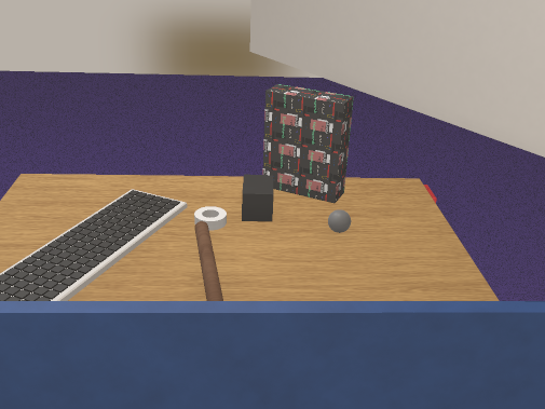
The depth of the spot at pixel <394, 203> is 126.3 centimeters.
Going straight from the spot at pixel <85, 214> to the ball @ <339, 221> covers 48.2 centimeters.
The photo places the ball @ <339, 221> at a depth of 111.7 centimeters.
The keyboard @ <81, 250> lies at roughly 101.9 centimeters from the camera.
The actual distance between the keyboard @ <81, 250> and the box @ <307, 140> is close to 48.2 centimeters.
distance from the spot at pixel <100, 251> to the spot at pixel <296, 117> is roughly 45.9 centimeters
